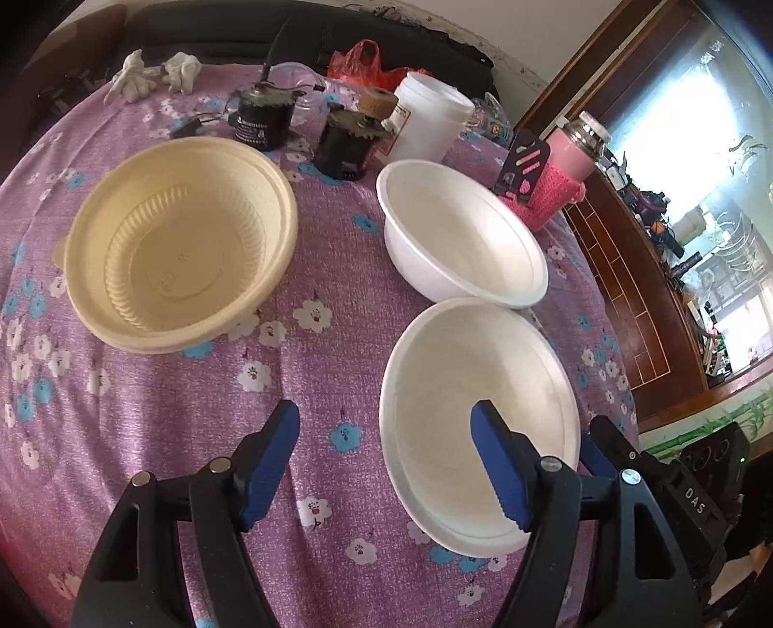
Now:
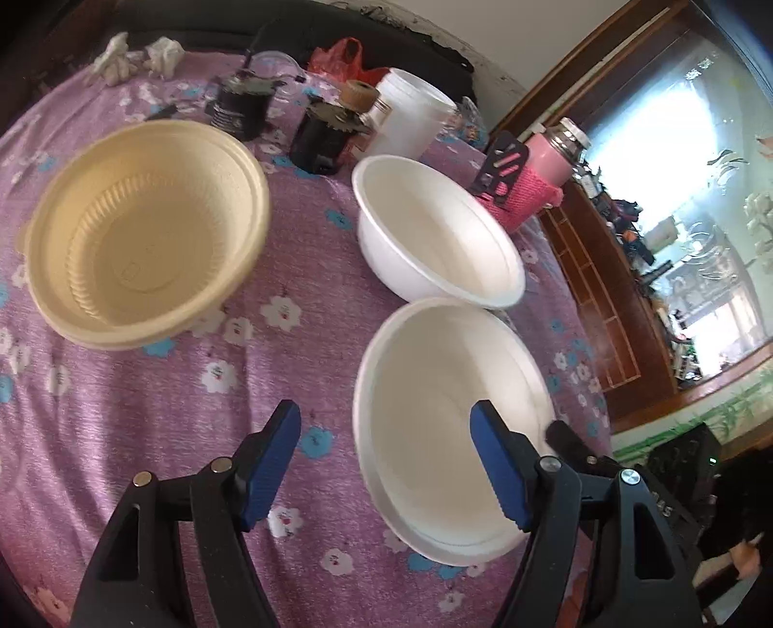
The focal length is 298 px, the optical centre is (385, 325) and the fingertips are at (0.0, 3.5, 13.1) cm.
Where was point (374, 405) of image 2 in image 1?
[399, 403]
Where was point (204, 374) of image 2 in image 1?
[240, 374]
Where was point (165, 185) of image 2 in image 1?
[196, 198]
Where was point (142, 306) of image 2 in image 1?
[179, 313]
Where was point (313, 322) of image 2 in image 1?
[343, 323]
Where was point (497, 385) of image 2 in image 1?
[522, 382]
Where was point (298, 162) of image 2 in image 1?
[323, 169]
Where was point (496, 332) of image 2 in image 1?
[520, 330]
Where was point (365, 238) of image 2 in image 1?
[390, 242]
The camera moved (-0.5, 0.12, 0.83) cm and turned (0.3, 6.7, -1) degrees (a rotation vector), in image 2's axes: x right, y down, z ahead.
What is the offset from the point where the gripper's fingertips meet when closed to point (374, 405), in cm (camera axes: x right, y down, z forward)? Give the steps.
In image 1: (399, 403)
Lens distortion: small
With the camera's turn undone = (399, 403) rotated by (-0.3, -6.7, 1) degrees = (363, 405)
Disparity in x = 363 - 374 = -11 px
Pixels from centre = 363 - 385 = -22 px
Depth = (focal length × move right - pixels from centre × move ahead) / disparity = (298 × (-0.5) - (-22) × 0.83) / (-11) = (-149 - (-18.26)) / (-11) = -130.74 / (-11) = 11.9 cm
Right of the camera = (x - centre x) × depth / focal length = (374 - 385) × 11.9 / 298 = -0.4 cm
Down from the camera = (y - centre y) × depth / focal length = (405 - 325) × 11.9 / 298 = 3.2 cm
Offset = (right, down, depth) - fingertips = (-0.4, 3.2, 11.9) - (0.0, 3.5, 13.1) = (-0.4, -0.3, -1.2) cm
Would closing now pinch that exact spot? yes
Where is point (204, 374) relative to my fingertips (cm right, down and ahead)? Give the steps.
In image 1: (240, 374)
Lens distortion: too large to triangulate
Depth by eye ≈ 13.2 cm
Right of the camera ≈ -9.4 cm
Down from the camera ≈ 2.5 cm
Offset = (right, down, depth) - fingertips = (-9.4, 2.5, 13.2) - (0.0, 3.5, 13.1) = (-9.4, -1.0, 0.1) cm
Would closing now pinch that exact spot? no
